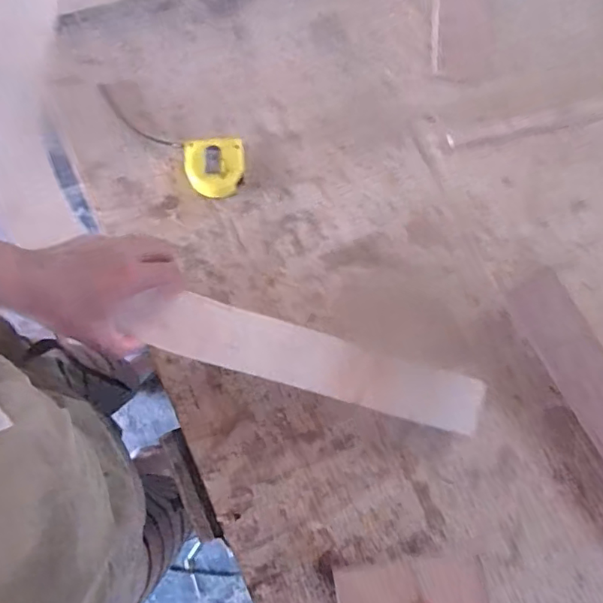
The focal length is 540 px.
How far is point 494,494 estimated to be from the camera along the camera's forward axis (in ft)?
1.899

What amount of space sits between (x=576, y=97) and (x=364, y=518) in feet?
1.906

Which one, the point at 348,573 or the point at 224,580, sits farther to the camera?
the point at 224,580

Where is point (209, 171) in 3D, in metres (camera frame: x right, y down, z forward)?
(-0.105, -0.148, 0.625)

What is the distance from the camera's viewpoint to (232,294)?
622 mm

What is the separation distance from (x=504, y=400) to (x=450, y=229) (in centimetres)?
21.1

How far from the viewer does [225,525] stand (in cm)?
56.3

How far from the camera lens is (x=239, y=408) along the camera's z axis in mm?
593

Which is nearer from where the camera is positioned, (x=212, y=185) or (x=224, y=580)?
(x=212, y=185)

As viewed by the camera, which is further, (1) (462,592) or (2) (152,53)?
(2) (152,53)

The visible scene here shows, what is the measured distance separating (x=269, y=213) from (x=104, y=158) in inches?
7.99

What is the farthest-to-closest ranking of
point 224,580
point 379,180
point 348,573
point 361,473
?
point 224,580 > point 379,180 > point 361,473 > point 348,573

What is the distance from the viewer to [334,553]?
55.8 cm

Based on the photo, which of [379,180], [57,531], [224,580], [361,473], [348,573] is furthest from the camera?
[224,580]

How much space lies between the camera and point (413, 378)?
1.825ft

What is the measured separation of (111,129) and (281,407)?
38.1 cm

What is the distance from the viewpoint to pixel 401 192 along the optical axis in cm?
65.8

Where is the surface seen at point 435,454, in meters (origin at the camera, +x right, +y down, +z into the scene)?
(0.149, 0.171, 0.586)

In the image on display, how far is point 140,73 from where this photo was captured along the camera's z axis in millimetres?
673

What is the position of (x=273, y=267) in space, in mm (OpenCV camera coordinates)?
(-32, -39, 632)

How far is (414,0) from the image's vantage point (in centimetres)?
71.5

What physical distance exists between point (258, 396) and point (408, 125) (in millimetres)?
385

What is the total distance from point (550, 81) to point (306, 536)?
631mm
